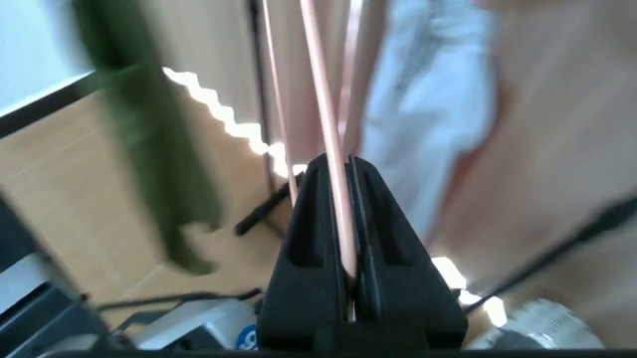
Operator: From this vantage point, how far off is the spot at pixel [81, 247]? (in m) Tell me briefly.
Robot: 1.194 metres.
Operator: Between the spot at pixel [126, 237] and the spot at pixel [208, 23], which is further from where the shot was taken? Answer in a sentence.
Robot: The spot at pixel [126, 237] is the farther one.
Operator: The spot at pixel [216, 313] or the spot at pixel [85, 257], farther from camera? Tell me briefly.
Robot: the spot at pixel [85, 257]
